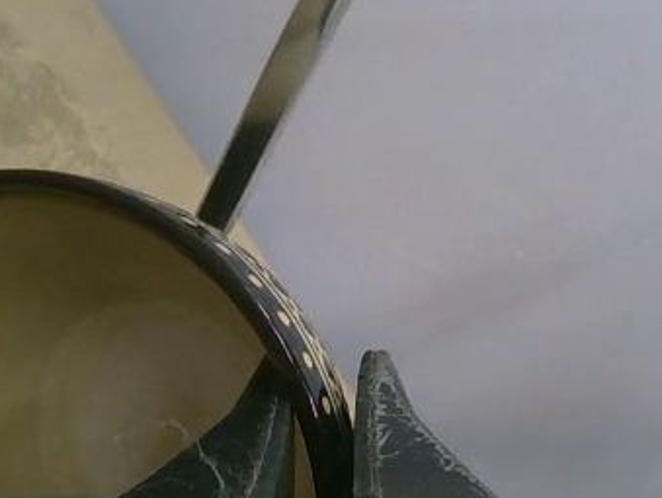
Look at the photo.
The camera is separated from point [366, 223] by 615 mm.
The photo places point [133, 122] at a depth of 523 mm.
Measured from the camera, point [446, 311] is 627 mm away.
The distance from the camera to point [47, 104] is 448 mm.
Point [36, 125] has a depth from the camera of 428 mm.
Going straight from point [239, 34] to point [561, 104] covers 250 mm.
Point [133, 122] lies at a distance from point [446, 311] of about 287 mm.
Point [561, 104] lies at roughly 556 mm from the camera.
